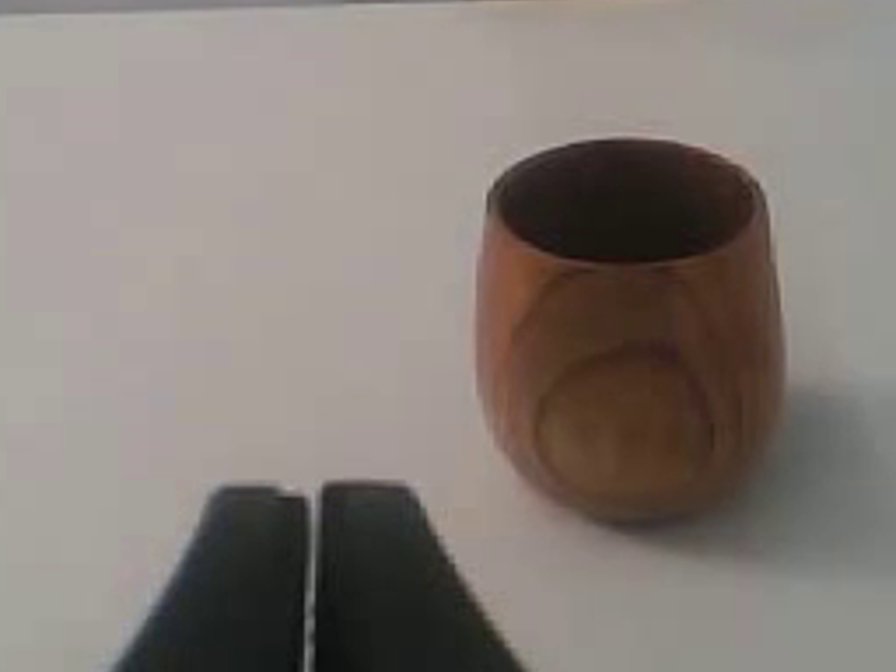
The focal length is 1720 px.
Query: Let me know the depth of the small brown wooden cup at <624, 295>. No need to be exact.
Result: about 39 centimeters
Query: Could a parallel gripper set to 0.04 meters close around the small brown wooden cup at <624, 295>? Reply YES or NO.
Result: NO
